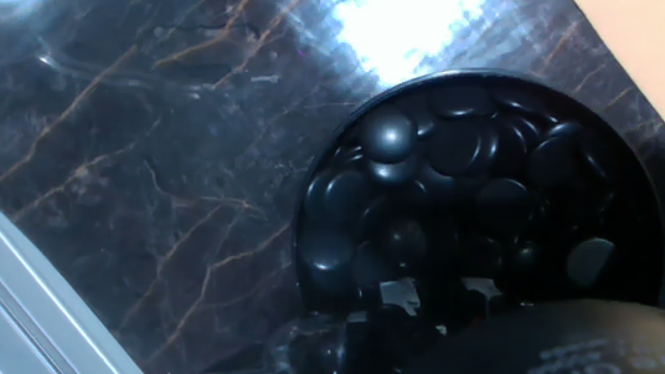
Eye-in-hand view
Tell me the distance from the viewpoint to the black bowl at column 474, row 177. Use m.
0.204 m
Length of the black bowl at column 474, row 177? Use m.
0.124 m
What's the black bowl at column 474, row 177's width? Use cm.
7.5 cm
